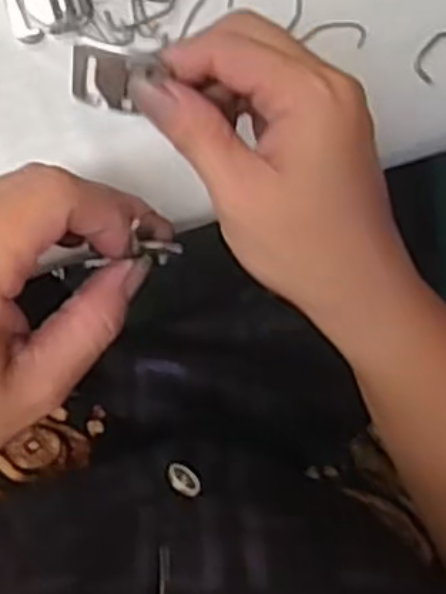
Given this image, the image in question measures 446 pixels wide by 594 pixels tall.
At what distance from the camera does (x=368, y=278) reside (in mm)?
298

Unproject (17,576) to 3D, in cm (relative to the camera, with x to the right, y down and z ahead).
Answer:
(-6.4, 8.5, 27.6)

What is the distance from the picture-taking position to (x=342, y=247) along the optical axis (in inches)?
11.53

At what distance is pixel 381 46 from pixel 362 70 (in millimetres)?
14

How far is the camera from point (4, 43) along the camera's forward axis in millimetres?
367

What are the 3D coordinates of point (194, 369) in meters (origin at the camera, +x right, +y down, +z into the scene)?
(-0.016, 0.037, 0.476)

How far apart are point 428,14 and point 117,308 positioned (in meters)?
0.21

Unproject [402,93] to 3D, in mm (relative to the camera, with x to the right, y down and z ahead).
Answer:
(81, -93, 400)

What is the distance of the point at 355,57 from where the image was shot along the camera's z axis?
15.51 inches

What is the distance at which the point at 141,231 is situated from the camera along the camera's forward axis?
31.2 cm

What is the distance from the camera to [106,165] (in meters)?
0.39

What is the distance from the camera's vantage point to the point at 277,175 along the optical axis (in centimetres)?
28.6

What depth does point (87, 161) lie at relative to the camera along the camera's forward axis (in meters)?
0.39

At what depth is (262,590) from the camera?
0.27 meters

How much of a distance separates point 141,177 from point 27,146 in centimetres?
5.3
